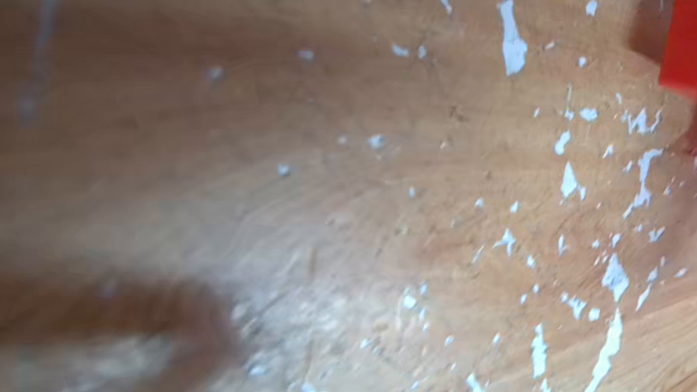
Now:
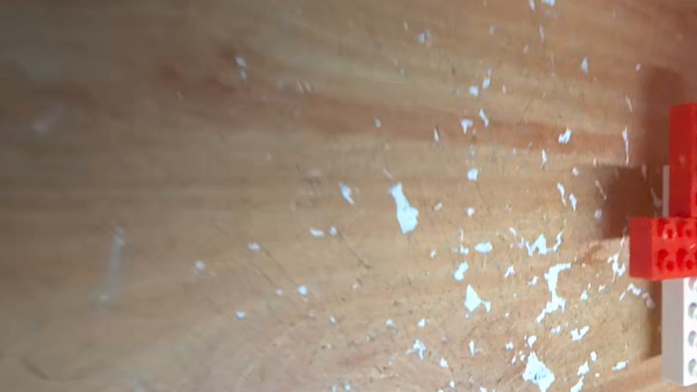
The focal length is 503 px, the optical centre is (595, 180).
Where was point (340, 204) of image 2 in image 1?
[434, 11]
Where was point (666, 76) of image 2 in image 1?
out of view
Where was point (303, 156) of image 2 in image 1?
out of view
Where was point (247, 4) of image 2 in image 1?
out of view
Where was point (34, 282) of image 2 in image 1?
out of view
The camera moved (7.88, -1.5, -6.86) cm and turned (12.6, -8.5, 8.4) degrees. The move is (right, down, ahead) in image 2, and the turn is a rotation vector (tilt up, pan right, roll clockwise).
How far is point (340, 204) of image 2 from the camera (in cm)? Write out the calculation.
Match in image 1: (434, 11)
Lens distortion: small, but non-square pixels can throw off triangulation
Depth by eye ~ 20.1 cm
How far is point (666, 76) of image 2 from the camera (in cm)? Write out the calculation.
Match in image 1: out of view, so can't triangulate
Depth by eye ~ 35.8 cm
